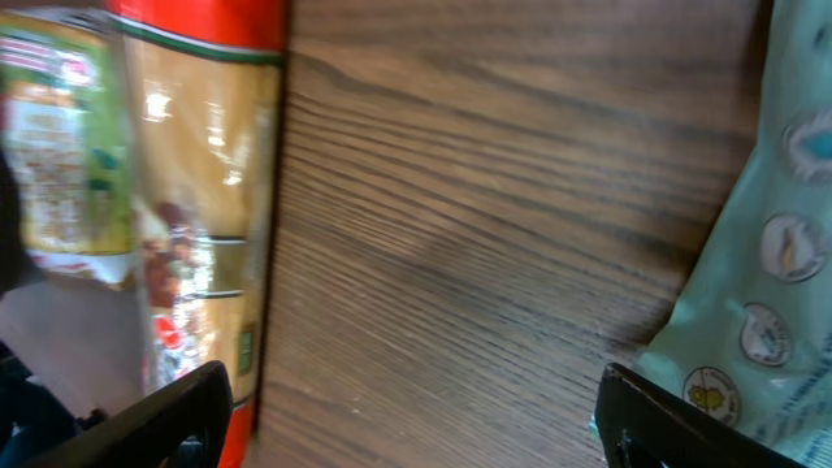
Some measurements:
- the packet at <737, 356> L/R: Right.
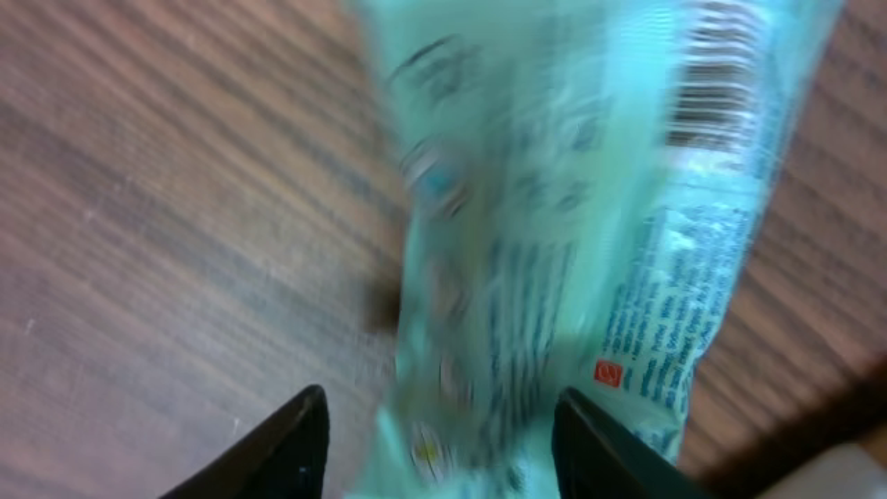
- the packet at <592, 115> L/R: Right.
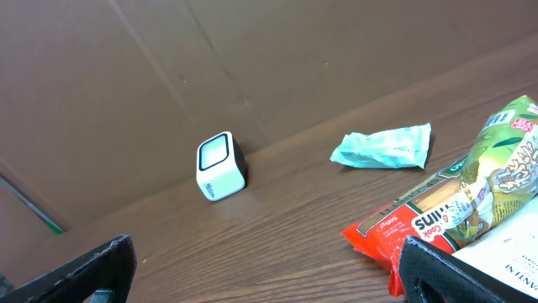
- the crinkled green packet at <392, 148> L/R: Right.
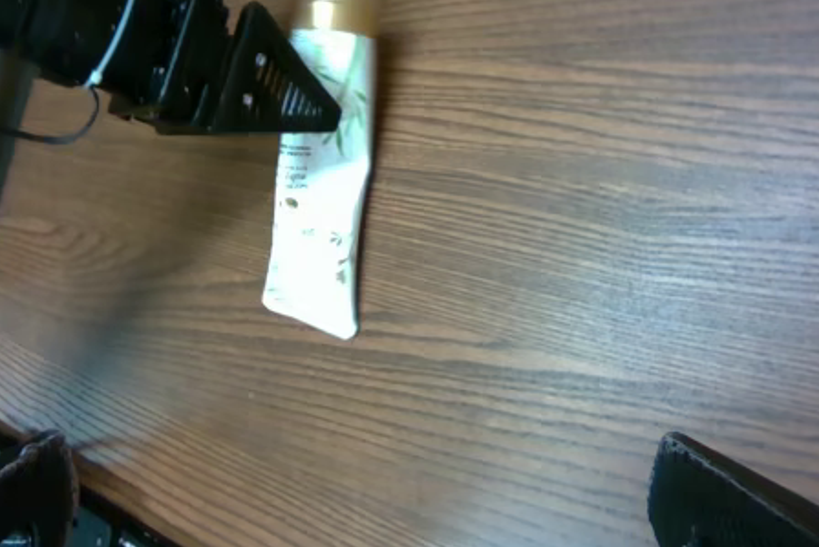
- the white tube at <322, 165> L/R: Left.
